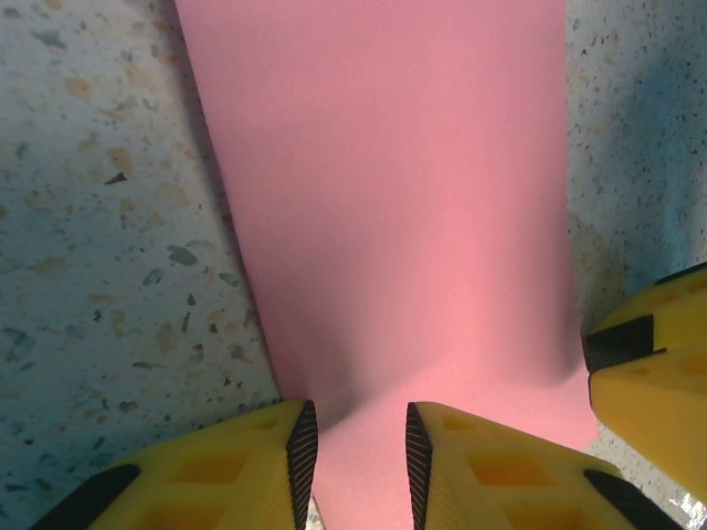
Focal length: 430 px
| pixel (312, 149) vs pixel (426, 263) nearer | Pixel (312, 149). |
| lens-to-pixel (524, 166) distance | 4.6 in. |
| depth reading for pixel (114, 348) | 2.8 in. |
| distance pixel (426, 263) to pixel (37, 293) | 3.1 in. |
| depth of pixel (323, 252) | 3.5 in. |
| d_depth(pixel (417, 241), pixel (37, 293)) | 1.5 in. |
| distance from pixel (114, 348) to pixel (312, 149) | 2.0 in. |
